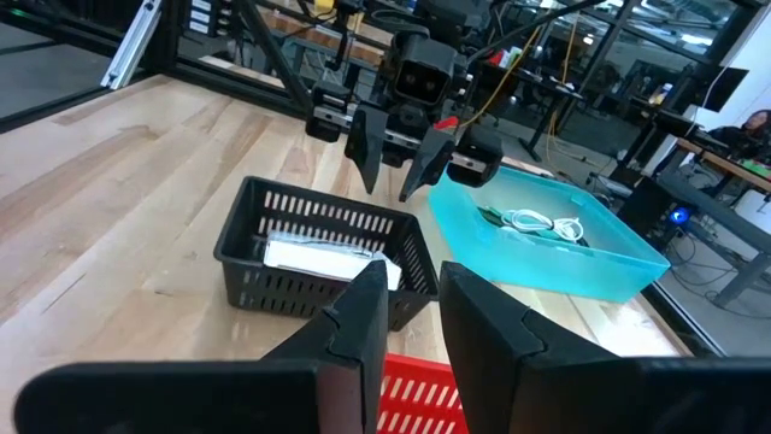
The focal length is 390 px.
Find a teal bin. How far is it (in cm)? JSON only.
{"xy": [606, 270], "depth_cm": 43.2}
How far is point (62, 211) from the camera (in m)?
0.30
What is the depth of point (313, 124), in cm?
37.9
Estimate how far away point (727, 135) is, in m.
3.21
